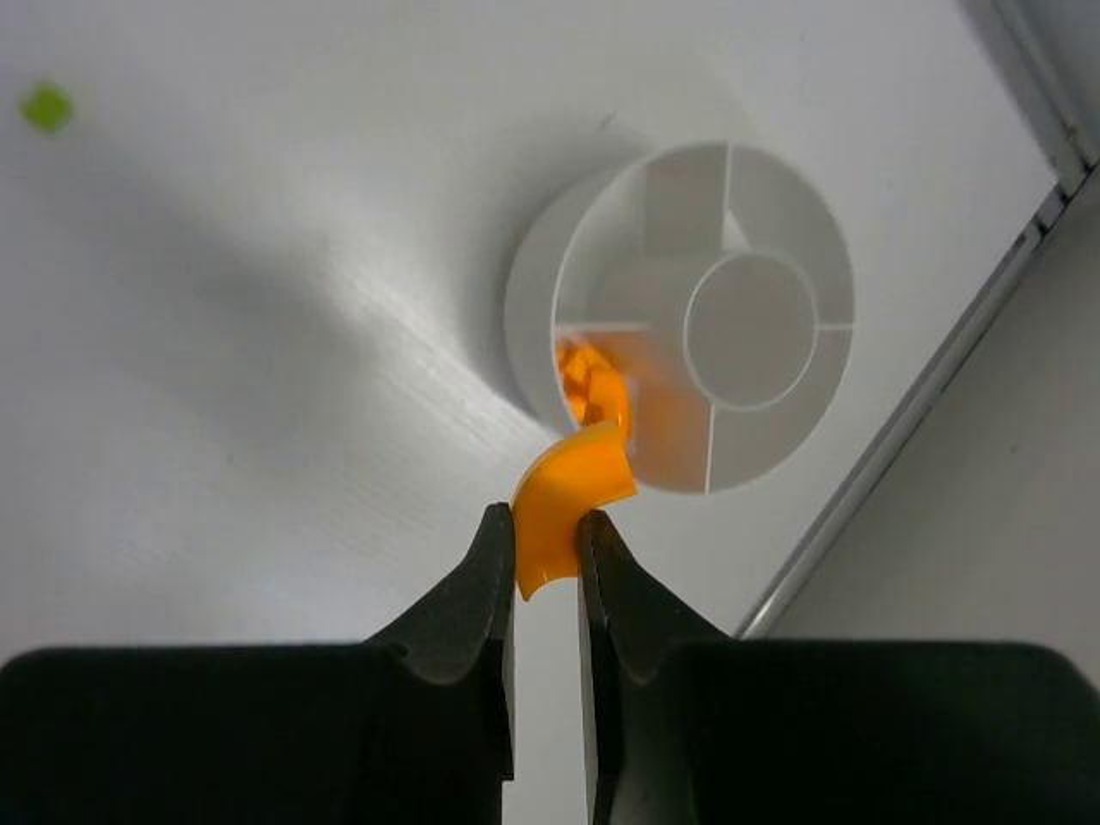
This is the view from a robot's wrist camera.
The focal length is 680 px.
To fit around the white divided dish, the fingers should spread 6.2 in.
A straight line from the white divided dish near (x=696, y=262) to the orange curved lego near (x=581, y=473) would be 6.0 in long.
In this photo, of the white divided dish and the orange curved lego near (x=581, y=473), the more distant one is the white divided dish.
